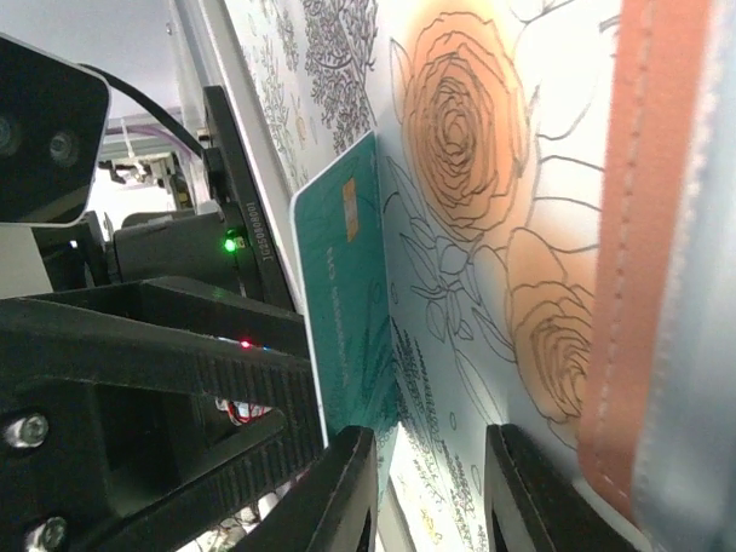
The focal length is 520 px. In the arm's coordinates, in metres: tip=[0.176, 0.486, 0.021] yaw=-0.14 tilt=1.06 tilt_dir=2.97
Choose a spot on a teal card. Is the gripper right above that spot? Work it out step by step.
Teal card: pixel (334, 207)
Spot straight below the gripper: (492, 429)
Offset right in the image ≈ -0.029 m
Offset up in the image ≈ 0.040 m
Image right, in the arm's axes = (cos(yaw), sin(yaw)) = (cos(-0.14), sin(-0.14)) = (0.990, -0.140)
Image up, in the arm's axes = (-sin(yaw), cos(yaw)) = (0.140, 0.990)
Move = offset right · image right + offset up · image up = -0.029 · (0.990, -0.140) + 0.040 · (0.140, 0.990) = (-0.023, 0.044) m
Goal = tip + move = (0.176, 0.486) + (-0.023, 0.044) = (0.153, 0.530) m
Length of the move = √((-0.023)² + 0.044²) = 0.050 m
Lined up (within 0.02 m)? 0.050 ≥ 0.02, so no
